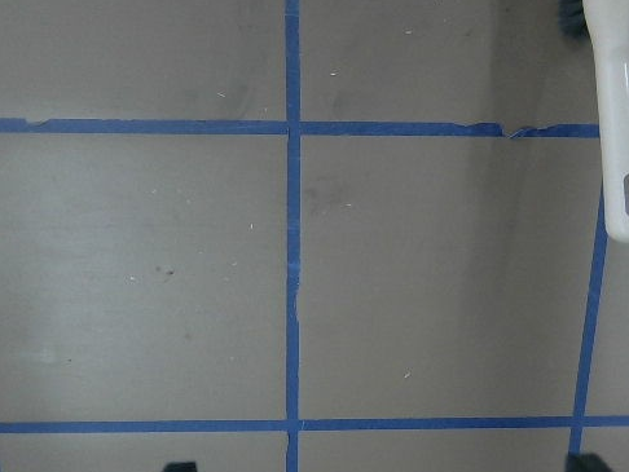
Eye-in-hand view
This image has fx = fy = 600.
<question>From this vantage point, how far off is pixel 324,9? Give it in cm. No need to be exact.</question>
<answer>Around 42 cm.</answer>
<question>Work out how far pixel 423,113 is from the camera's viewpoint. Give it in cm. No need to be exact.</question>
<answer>The depth is 44 cm.</answer>
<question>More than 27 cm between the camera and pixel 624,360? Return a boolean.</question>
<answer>true</answer>
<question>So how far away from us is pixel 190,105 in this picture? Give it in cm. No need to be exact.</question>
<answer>Estimated at 43 cm.</answer>
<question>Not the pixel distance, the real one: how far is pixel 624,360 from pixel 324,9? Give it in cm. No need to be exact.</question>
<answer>The distance is about 36 cm.</answer>
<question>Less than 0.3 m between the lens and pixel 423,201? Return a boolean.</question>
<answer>false</answer>
